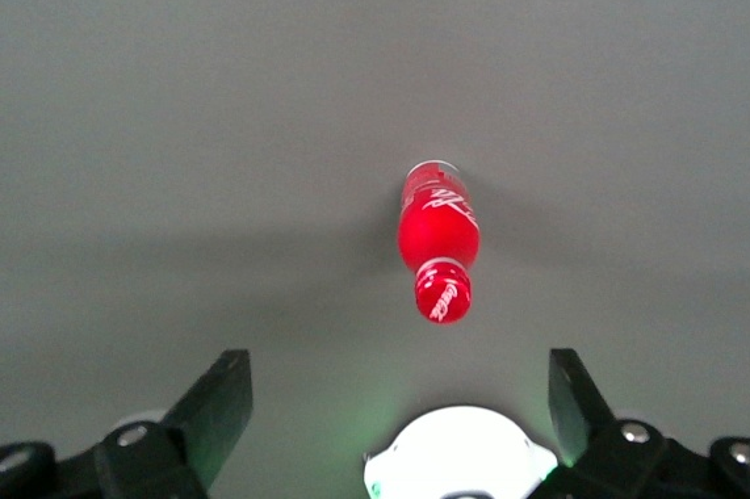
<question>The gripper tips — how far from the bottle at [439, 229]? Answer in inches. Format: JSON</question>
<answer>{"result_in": 5.5}</answer>
